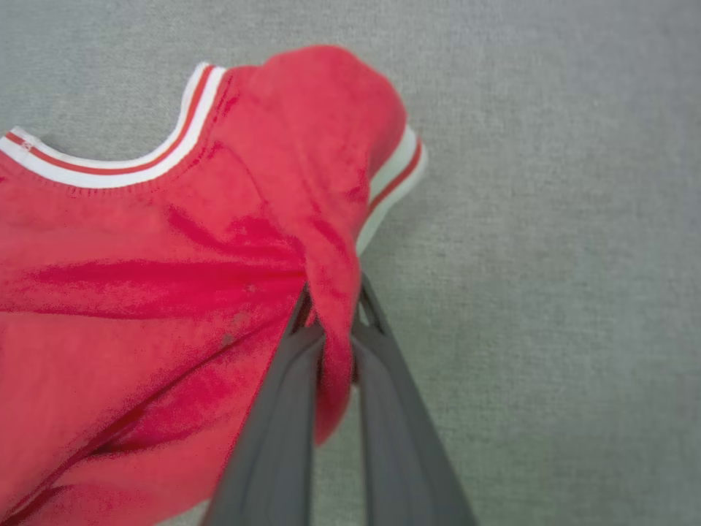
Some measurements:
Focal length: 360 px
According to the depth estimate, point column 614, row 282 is 14.6cm from the camera.
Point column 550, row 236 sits 15.1cm from the camera.
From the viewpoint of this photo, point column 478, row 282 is 14.7cm away.
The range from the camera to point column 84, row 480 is 12.5cm.
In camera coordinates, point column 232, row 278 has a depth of 14.3cm.
